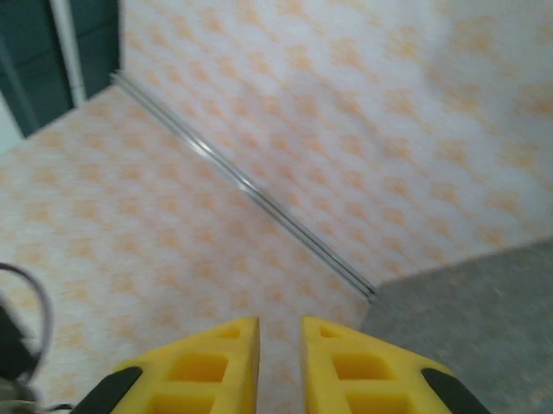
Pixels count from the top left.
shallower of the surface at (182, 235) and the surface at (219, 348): the surface at (219, 348)
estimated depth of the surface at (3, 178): 75.2 cm
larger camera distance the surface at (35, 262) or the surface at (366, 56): the surface at (35, 262)
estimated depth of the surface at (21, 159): 78.0 cm
